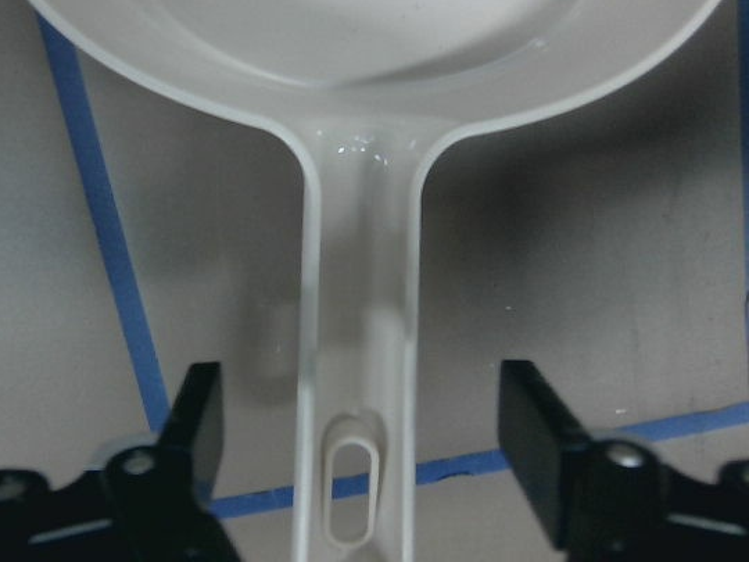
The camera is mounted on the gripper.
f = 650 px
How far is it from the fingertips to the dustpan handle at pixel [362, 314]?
2.2 cm
